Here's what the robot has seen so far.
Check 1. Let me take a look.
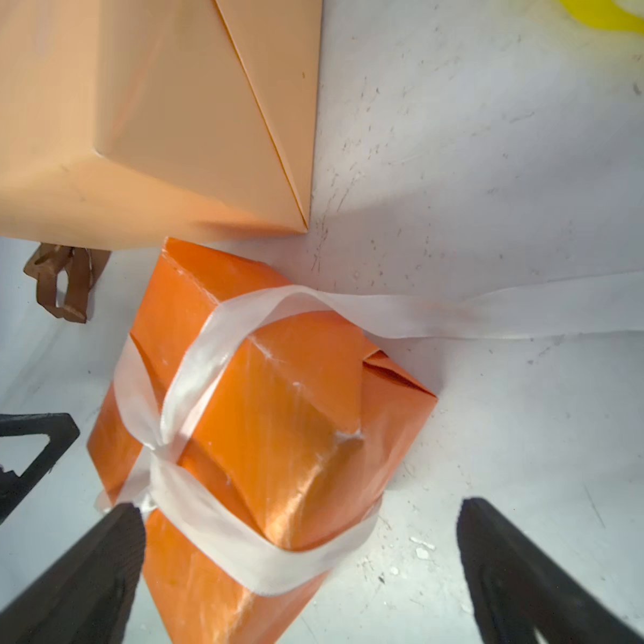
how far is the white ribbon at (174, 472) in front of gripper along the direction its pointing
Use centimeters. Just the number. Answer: 4
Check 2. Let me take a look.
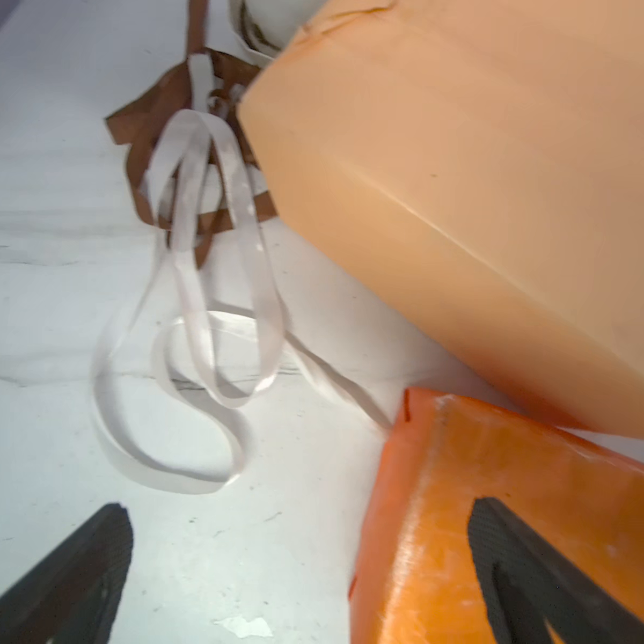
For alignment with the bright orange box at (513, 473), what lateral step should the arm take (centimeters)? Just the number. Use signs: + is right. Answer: 10
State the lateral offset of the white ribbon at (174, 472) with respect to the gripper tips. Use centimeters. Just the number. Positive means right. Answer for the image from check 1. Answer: -5
